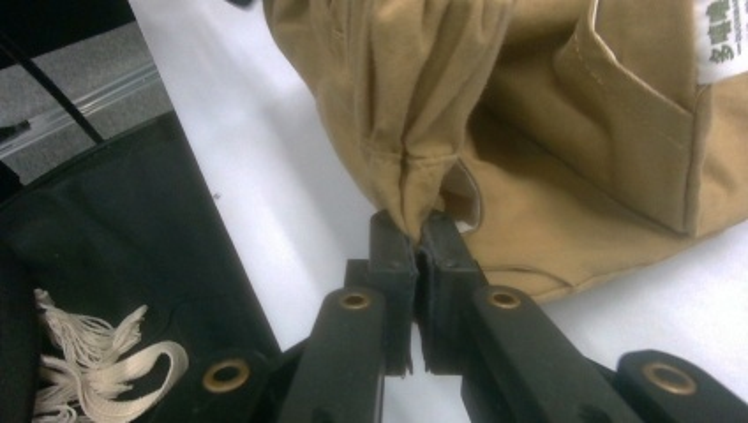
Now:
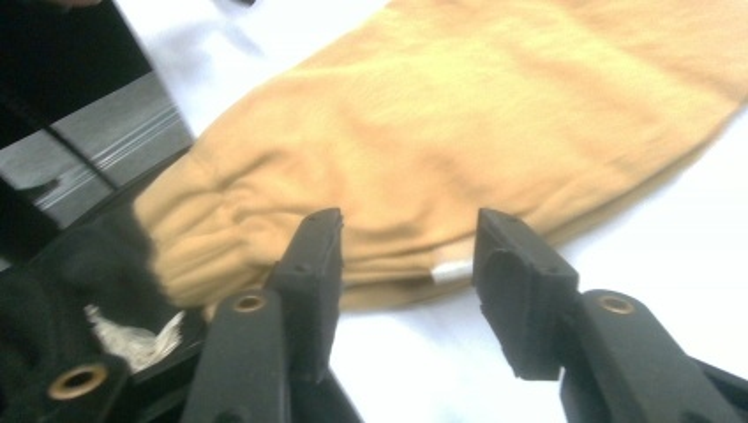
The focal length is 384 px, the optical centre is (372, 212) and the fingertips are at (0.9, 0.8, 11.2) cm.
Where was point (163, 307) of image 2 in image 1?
[124, 297]
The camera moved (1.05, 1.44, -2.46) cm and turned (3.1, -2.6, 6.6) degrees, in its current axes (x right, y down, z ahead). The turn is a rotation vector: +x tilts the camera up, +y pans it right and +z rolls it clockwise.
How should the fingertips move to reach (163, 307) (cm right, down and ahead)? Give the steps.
Same point in image 1: (124, 297)
Lens distortion: small
Without the rotation = (124, 297) rotated by (-3.1, 2.6, -6.6) degrees = (157, 343)
Shift in y = 343 − 307 = 36 px
Pixels from centre = 343 − 212 = 131 px
Depth = (focal length × move down − pixels from centre × move ahead) / shift = (384 × 1.44 − 131 × (-2.46)) / 36 = (552.96 − (-322.26)) / 36 = 875.22 / 36 = 24.3 cm
Right of the camera ≈ -13.4 cm
Down from the camera ≈ 6.1 cm
Offset = (right, down, depth) − fingertips = (-13.4, 6.1, 24.3) − (0.9, 0.8, 11.2) = (-14.3, 5.3, 13.1) cm
Between the fingers? no
